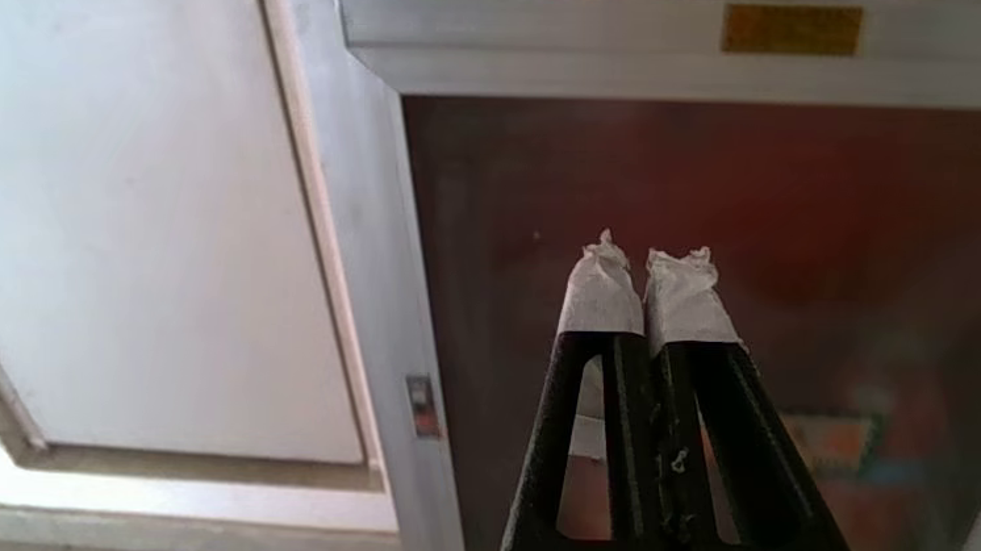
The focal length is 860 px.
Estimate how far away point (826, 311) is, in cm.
74.4
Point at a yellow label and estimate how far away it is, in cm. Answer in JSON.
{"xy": [794, 30], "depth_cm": 59.0}
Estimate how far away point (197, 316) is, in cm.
110.4
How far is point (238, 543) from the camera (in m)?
1.355
